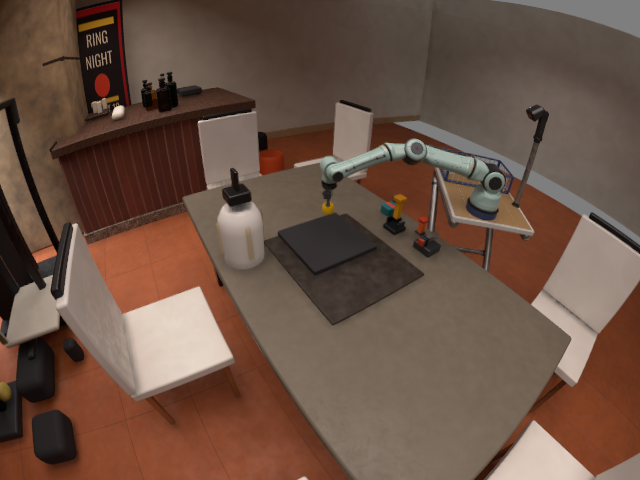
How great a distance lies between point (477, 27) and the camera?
15.019 feet

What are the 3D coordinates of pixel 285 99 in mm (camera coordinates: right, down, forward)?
(-592, -2410, 4806)

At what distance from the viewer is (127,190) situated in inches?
101.38

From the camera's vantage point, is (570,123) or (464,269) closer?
(464,269)

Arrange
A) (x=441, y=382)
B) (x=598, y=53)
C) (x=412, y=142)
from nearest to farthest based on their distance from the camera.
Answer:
1. (x=441, y=382)
2. (x=412, y=142)
3. (x=598, y=53)

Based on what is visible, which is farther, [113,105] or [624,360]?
[113,105]

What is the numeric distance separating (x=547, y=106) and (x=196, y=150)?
5807 millimetres

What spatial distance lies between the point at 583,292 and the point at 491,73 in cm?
541.1

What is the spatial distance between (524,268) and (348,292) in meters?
2.296

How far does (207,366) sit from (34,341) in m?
1.429

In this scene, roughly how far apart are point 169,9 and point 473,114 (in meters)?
5.992

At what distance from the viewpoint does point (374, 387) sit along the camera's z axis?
89.5 centimetres

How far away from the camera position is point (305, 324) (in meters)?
1.100

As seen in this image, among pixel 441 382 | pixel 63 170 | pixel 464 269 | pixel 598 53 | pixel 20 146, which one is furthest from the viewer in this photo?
pixel 598 53

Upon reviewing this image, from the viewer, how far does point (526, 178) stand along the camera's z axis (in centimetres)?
135.0

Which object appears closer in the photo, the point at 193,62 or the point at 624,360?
the point at 624,360

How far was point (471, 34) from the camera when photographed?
4.769 m

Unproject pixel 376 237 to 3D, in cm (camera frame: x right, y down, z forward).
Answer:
(28.9, -1.3, 153.6)

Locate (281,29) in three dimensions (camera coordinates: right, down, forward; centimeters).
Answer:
(-61.7, -337.2, 402.9)

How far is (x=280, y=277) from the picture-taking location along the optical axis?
1.297 m

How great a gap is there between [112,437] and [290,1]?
5.637 meters

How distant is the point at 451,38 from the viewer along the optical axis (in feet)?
17.055

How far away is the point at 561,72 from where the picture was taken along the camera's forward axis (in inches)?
141.40
